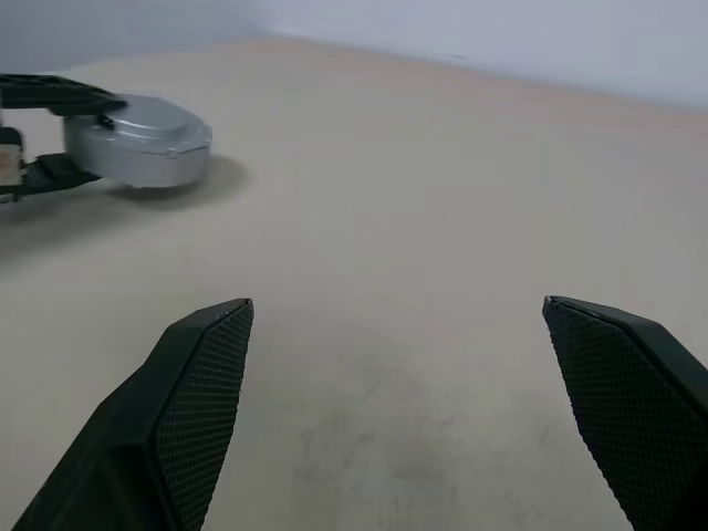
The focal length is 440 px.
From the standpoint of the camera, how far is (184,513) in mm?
65

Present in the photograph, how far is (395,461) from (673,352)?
11.1 centimetres

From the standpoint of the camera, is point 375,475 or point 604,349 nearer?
point 604,349

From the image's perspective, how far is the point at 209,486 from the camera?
0.244ft

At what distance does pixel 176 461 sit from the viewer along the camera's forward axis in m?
0.063

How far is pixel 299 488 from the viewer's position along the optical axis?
5.77 inches

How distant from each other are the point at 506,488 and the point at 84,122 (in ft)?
0.952

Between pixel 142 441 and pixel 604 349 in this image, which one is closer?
pixel 142 441

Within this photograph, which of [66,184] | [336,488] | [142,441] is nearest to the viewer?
[142,441]

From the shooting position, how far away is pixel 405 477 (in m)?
0.154

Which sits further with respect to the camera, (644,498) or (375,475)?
(375,475)

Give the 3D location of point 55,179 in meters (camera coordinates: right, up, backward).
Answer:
(-0.182, 0.053, -0.268)

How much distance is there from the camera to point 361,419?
169 millimetres

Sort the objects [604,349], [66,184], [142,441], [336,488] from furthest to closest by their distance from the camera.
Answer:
1. [66,184]
2. [336,488]
3. [604,349]
4. [142,441]

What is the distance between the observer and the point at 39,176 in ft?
0.865

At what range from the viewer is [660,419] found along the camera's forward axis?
65mm

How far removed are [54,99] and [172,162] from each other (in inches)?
2.67

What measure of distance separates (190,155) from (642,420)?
0.916ft

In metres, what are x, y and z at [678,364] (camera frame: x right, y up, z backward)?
(0.050, -0.015, -0.067)

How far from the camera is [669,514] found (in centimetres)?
6.4

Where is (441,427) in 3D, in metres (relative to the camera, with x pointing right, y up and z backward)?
(0.035, -0.062, -0.168)

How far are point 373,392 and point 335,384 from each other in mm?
16
